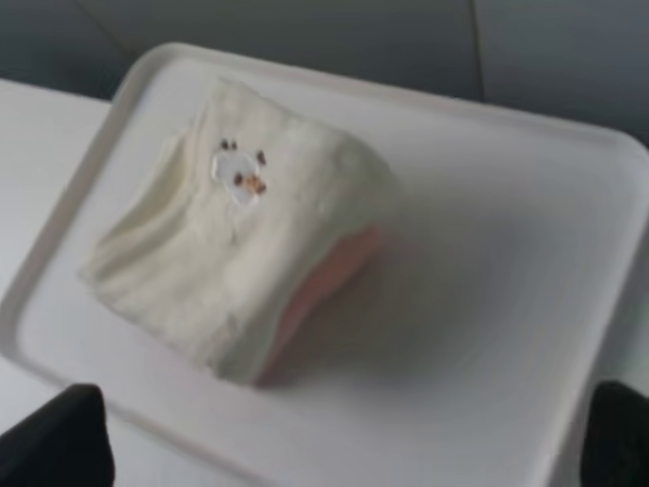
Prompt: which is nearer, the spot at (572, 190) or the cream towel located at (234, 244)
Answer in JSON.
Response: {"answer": "cream towel located at (234, 244)"}

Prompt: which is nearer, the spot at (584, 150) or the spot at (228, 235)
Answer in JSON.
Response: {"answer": "spot at (228, 235)"}

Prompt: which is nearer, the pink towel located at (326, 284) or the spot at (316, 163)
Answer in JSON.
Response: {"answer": "spot at (316, 163)"}

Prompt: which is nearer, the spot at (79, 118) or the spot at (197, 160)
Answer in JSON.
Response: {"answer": "spot at (197, 160)"}

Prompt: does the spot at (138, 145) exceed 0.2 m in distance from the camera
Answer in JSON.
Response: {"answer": true}

